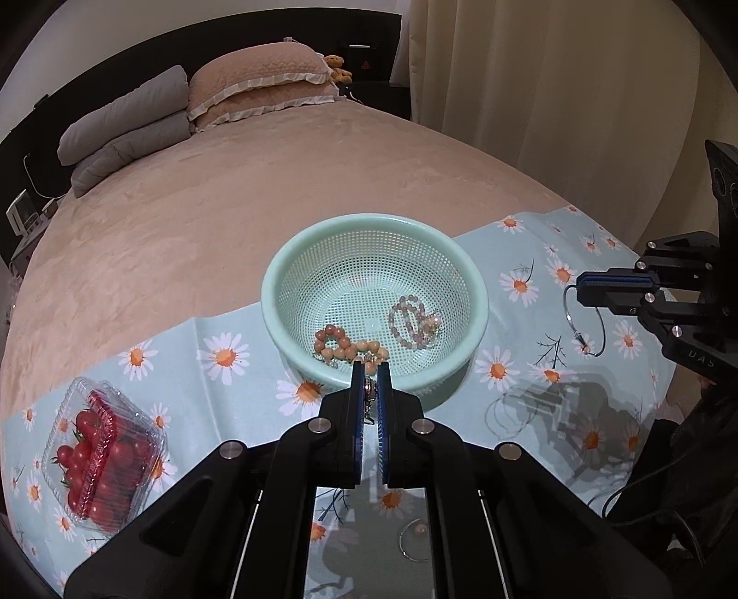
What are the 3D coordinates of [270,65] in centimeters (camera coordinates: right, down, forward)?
(-41.5, -99.4, 84.3)

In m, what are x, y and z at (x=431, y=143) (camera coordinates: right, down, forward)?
(0.178, -0.448, 0.711)

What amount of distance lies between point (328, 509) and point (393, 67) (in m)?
2.08

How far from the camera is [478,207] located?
479mm

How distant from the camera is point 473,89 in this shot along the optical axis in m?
1.05

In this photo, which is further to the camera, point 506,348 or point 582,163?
point 582,163

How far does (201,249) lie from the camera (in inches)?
14.91

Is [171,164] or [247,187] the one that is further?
[171,164]

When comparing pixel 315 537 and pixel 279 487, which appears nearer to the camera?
pixel 279 487

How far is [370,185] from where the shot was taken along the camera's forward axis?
0.51 meters

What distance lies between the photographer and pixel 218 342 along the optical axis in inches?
10.93

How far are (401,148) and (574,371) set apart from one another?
0.63m

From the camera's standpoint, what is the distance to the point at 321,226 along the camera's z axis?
0.30 metres

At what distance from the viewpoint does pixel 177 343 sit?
26.3cm

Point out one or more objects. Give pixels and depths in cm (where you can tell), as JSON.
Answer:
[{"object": "mint mesh basket", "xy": [277, 295]}, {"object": "bed", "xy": [231, 208], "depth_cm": 45.4}, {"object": "paler pinkish bead bracelet", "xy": [413, 320]}, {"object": "orange-brown bead bracelet", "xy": [342, 348]}]

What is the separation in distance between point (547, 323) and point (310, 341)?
29.8 centimetres

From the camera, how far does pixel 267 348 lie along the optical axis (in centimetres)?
28.3

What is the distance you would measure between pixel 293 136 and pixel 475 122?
3.185 ft
